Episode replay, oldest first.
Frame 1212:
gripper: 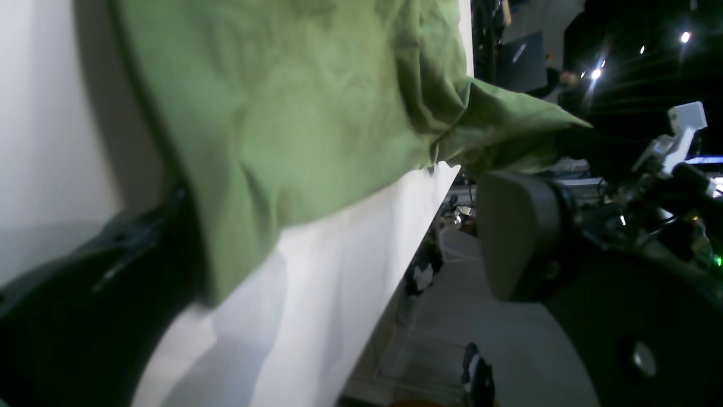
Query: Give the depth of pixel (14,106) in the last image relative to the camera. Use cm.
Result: 6.1
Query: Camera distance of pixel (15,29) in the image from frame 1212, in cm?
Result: 6.0
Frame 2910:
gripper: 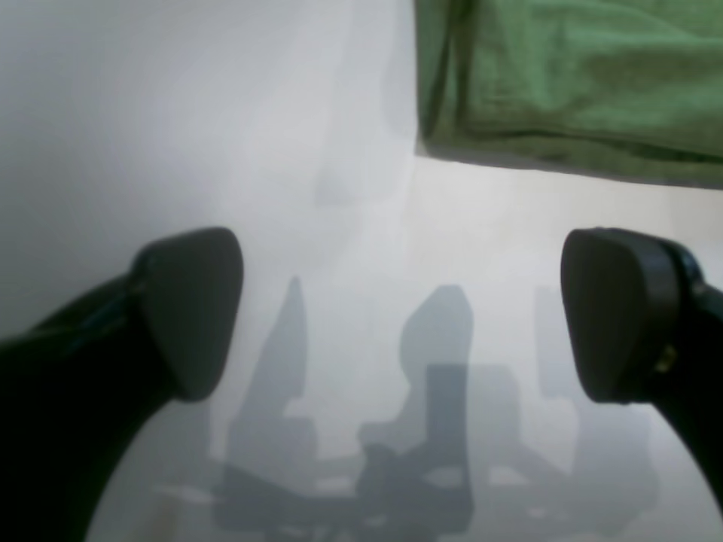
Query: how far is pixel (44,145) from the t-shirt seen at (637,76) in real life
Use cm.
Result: 22.3
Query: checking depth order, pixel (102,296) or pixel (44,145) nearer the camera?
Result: pixel (102,296)
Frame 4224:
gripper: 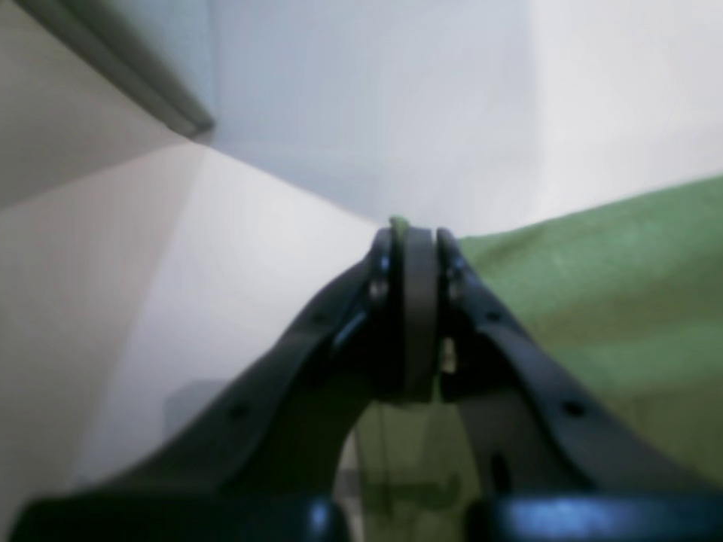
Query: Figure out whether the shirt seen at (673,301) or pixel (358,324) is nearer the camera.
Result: pixel (358,324)
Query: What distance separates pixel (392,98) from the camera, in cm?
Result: 21.7
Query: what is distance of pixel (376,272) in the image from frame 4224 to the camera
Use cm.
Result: 10.0
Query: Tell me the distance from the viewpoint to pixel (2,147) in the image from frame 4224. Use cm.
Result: 24.7
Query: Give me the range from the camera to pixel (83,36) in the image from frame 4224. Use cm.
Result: 15.3
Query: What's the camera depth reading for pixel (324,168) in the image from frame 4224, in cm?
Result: 21.9
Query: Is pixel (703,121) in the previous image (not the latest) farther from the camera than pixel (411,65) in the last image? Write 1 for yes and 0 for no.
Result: 0
